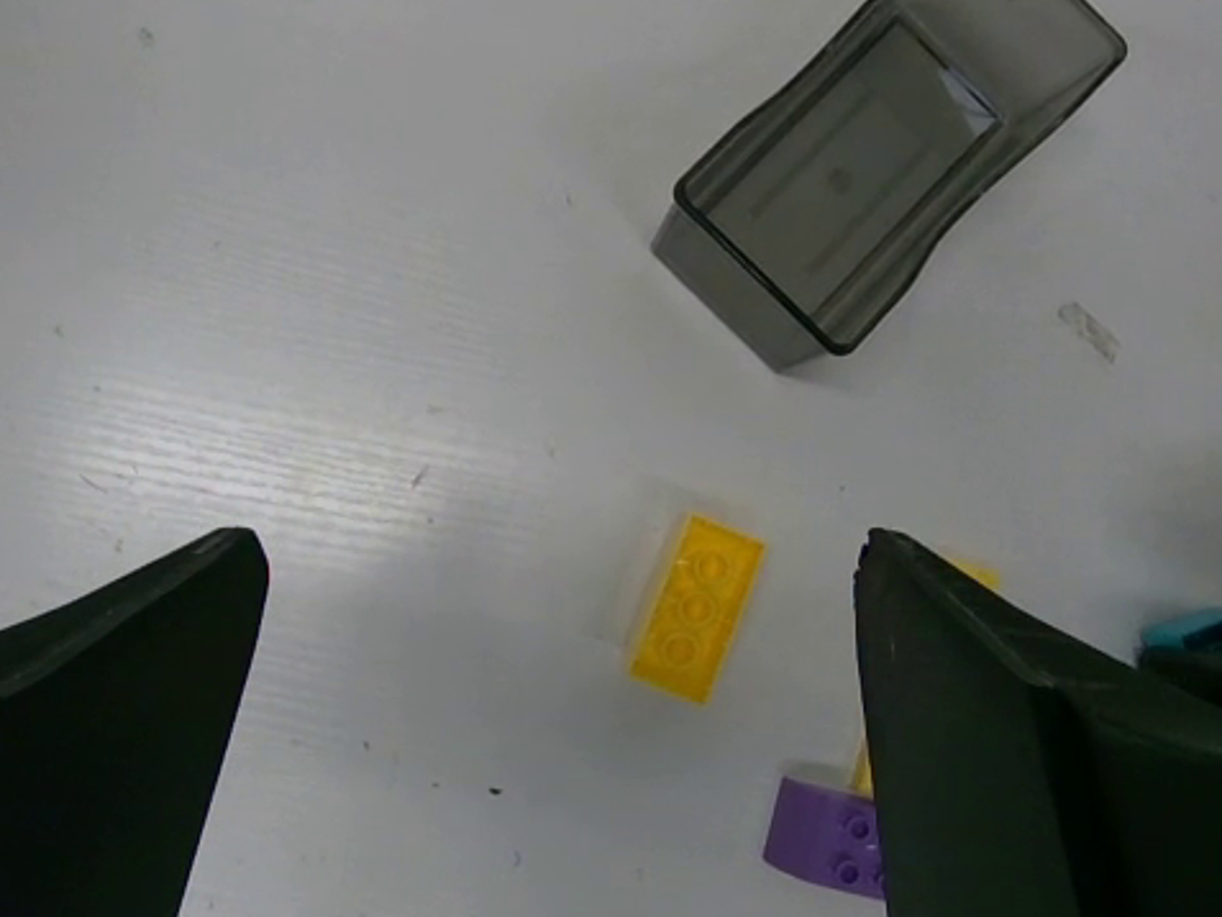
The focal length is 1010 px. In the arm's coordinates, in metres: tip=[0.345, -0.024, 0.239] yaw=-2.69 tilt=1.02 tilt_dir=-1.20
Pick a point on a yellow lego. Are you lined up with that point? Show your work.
Yellow lego: at (685, 628)
Going straight down, the gripper lands at: (471, 568)
Error right in the picture ≈ 0.075 m
Error up in the picture ≈ -0.021 m
Picture right, in the arm's axes = (cos(yaw), sin(yaw)) = (cos(-2.69), sin(-2.69)) = (-0.900, -0.436)
Picture up, in the arm's axes = (-sin(yaw), cos(yaw)) = (0.436, -0.900)
Move = error right × picture right + error up × picture up = 0.075 × (-0.900, -0.436) + (-0.021) × (0.436, -0.900) = (-0.077, -0.014) m
Goal = tip + move = (0.345, -0.024) + (-0.077, -0.014) = (0.268, -0.038) m
Length of the move = √((-0.077)² + (-0.014)²) = 0.078 m
Lined up (within 0.02 m)? 0.078 ≥ 0.02, so no
